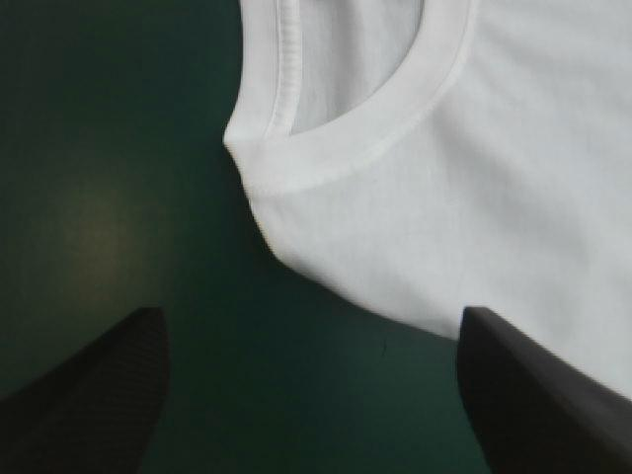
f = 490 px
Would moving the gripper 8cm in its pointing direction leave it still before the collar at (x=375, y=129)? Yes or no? yes
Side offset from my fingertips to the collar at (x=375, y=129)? right: 2.8cm
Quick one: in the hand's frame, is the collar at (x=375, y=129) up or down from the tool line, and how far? up: 2.9cm
